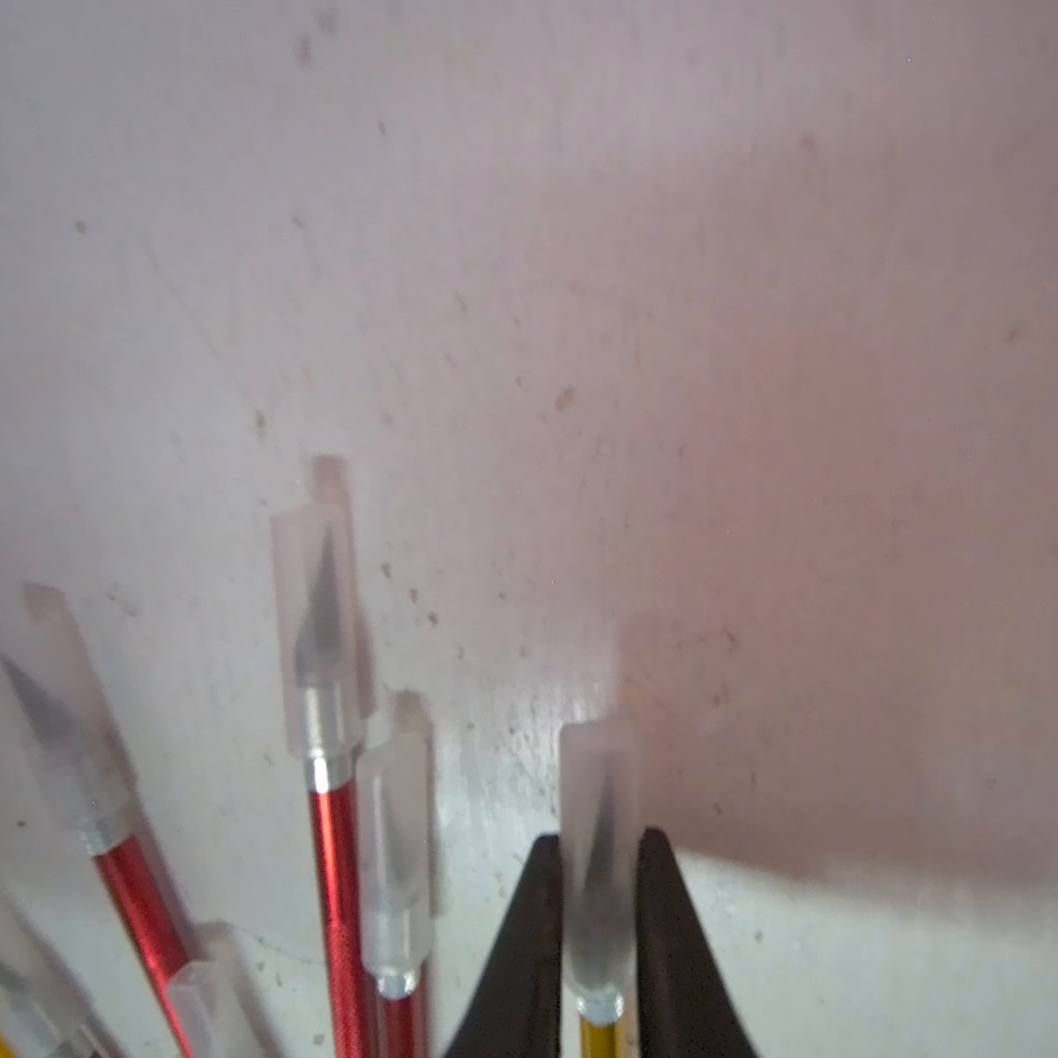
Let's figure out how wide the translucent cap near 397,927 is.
1.3cm
